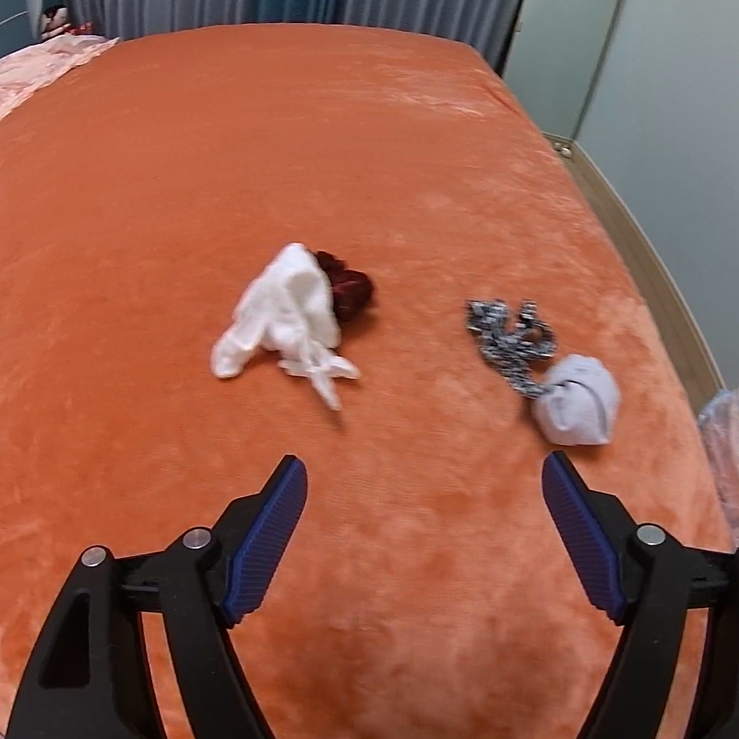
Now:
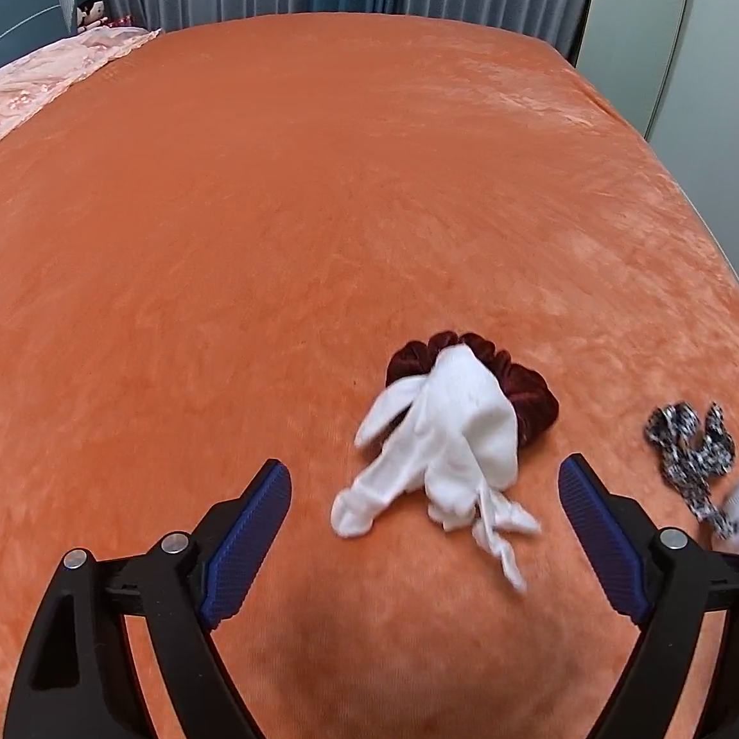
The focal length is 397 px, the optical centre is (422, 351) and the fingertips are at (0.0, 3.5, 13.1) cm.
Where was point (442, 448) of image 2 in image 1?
[276, 301]
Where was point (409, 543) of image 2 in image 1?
[266, 387]
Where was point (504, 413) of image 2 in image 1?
[315, 277]
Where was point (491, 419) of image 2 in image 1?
[306, 280]
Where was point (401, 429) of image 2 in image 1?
[255, 294]
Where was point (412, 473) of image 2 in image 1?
[263, 326]
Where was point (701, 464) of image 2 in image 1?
[516, 346]
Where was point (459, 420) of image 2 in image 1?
[283, 278]
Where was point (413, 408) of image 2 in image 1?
[263, 280]
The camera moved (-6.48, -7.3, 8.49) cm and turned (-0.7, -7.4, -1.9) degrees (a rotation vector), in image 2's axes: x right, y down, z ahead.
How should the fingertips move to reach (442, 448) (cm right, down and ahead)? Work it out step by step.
Same point in image 1: (276, 301)
Lens distortion: small
Without the rotation = (276, 301) rotated by (0.7, 7.4, 1.9) degrees = (333, 294)
Shift in y = 294 - 448 = -154 px
Pixels from centre = 294 - 351 = -57 px
Depth = (focal length * move down - pixels from centre * move ahead) / shift = (397 * (-7.3) - (-57) * 8.49) / (-154) = (-2898.1 - (-483.93)) / (-154) = -2414.17 / (-154) = 15.7 cm
Right of the camera = (x - centre x) * depth / focal length = (442 - 422) * 15.7 / 397 = 0.8 cm
Down from the camera = (y - centre y) * depth / focal length = (448 - 351) * 15.7 / 397 = 3.8 cm
From the fingertips = (right, down, depth) - fingertips = (0.8, 3.8, 15.7) - (0.0, 3.5, 13.1) = (0.8, 0.3, 2.6) cm
Between the fingers? no
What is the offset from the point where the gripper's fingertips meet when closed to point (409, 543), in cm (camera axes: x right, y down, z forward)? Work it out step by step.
Same point in image 1: (266, 387)
Lens distortion: too large to triangulate
Depth by eye ≈ 17.0 cm
Right of the camera ≈ -0.6 cm
Down from the camera ≈ 9.0 cm
From the fingertips = (right, down, depth) - fingertips = (-0.6, 9.0, 17.0) - (0.0, 3.5, 13.1) = (-0.6, 5.5, 3.9) cm
Between the fingers? no
